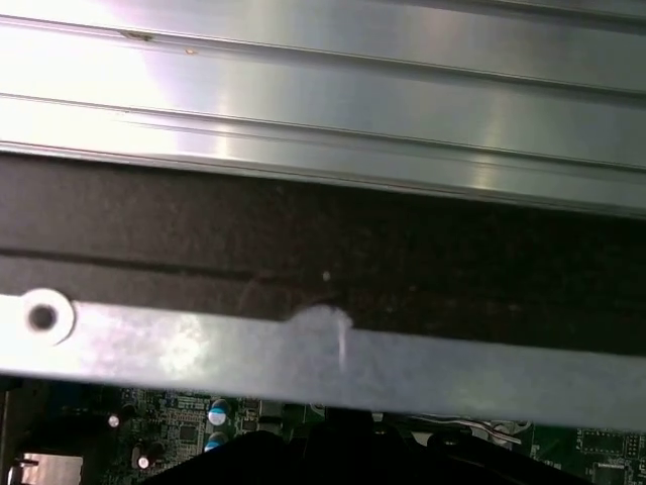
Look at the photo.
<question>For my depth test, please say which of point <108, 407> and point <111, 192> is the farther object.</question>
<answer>Point <108, 407></answer>
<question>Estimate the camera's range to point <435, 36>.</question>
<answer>0.204 meters</answer>
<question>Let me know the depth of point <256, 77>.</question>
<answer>0.201 meters</answer>
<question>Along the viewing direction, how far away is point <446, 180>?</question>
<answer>0.207 meters</answer>
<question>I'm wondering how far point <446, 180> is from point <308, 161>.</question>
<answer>0.072 meters</answer>
